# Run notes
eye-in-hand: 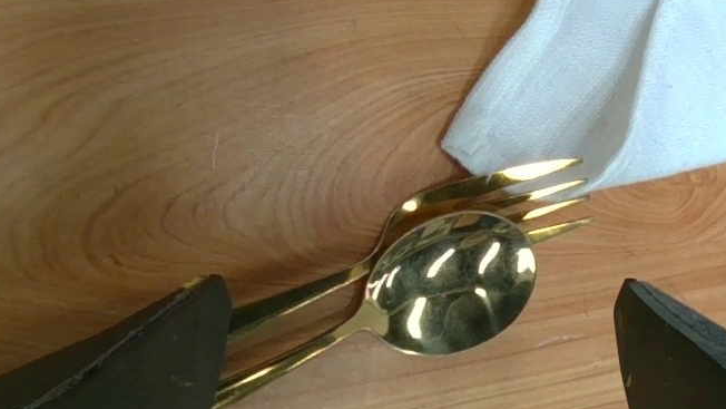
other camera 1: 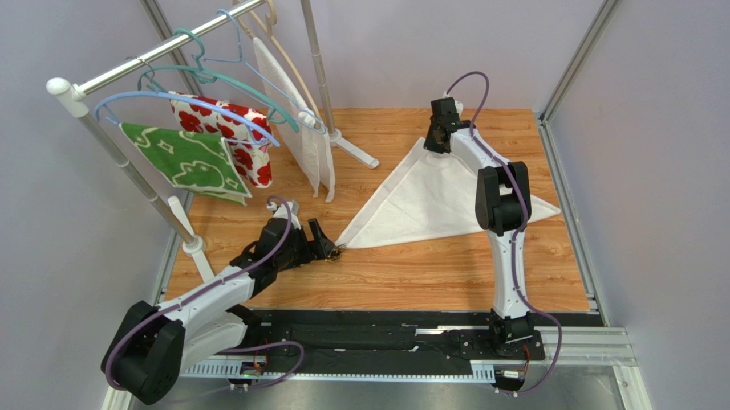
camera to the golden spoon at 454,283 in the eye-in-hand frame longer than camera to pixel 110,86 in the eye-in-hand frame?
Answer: yes
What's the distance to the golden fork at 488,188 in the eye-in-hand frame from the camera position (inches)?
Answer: 7.8 in
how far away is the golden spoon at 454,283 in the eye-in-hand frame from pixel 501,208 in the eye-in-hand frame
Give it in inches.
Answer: 1.1 in
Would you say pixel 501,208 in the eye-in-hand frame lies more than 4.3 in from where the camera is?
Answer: yes
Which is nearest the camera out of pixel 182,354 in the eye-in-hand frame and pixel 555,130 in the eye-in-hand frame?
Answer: pixel 182,354 in the eye-in-hand frame
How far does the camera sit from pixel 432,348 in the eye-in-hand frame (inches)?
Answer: 7.5 in
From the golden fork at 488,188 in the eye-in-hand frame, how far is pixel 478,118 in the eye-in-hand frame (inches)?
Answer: 0.8 in
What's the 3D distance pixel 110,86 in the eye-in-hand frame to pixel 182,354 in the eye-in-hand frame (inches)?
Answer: 2.6 in
